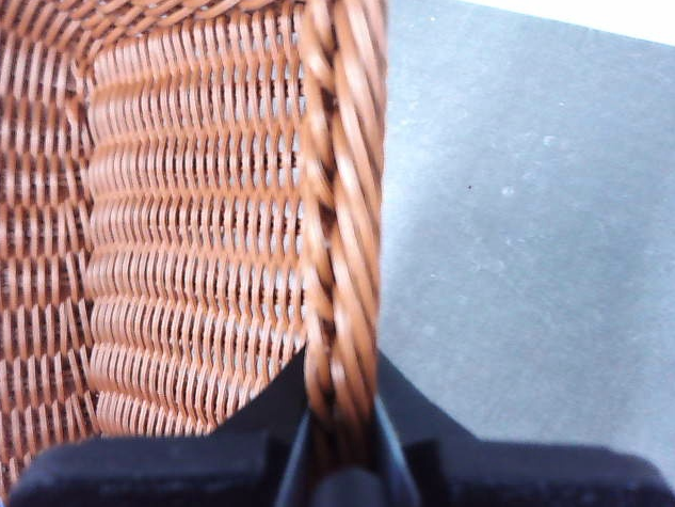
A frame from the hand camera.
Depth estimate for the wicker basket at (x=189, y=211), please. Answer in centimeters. The wicker basket at (x=189, y=211) sits about 19.4 centimeters away.
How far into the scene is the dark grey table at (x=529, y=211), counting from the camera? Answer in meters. 0.512 meters, roughly.
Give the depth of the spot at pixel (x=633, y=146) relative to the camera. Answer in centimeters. Depth: 52.7 centimeters.
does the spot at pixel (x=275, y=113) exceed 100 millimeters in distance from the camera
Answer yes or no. Yes
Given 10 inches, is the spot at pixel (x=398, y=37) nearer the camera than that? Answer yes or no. No
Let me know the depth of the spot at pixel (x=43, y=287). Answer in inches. 8.6 inches or so.
